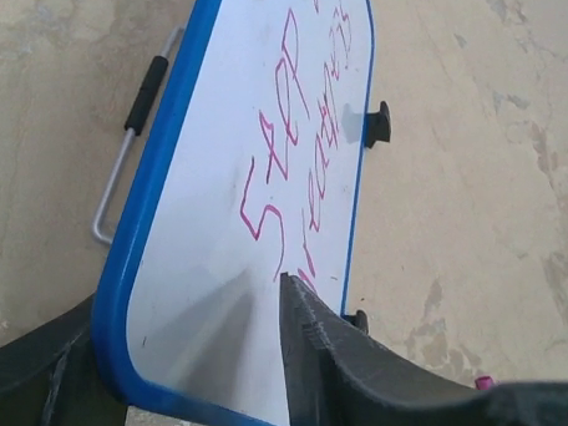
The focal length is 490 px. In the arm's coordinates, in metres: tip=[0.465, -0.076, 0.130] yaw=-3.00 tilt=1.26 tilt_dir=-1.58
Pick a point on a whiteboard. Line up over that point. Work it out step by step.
Whiteboard: pixel (242, 199)
Going straight down, the gripper lands at: (210, 284)
Offset right in the image: about 0.004 m
Offset up in the image: about 0.024 m
Image right, in the arm's axes = (cos(yaw), sin(yaw)) = (cos(-3.00), sin(-3.00)) = (-0.990, -0.141)
Image up, in the arm's axes = (-sin(yaw), cos(yaw)) = (0.141, -0.990)
Move = offset right * image right + offset up * image up = 0.004 * (-0.990, -0.141) + 0.024 * (0.141, -0.990) = (-0.001, -0.024) m
Target = tip + move = (0.465, -0.076) + (-0.001, -0.024) = (0.464, -0.100) m
Length of the move = sqrt((-0.001)^2 + (-0.024)^2) = 0.024 m
Lined up before the move (within 0.02 m)? 0.024 >= 0.02, so no
